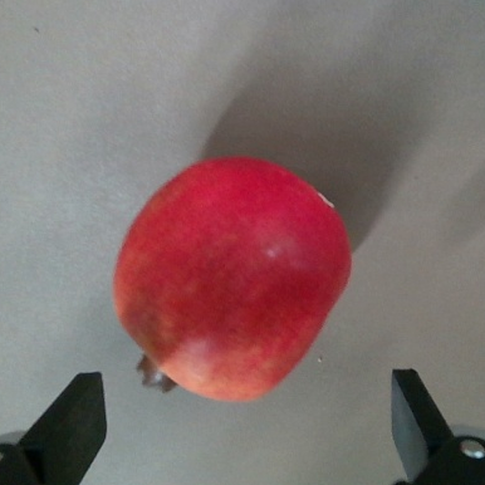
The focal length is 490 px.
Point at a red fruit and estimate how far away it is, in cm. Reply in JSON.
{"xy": [234, 264], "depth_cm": 13.6}
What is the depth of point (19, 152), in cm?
19.1
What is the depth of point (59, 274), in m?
0.21
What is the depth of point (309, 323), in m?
0.15
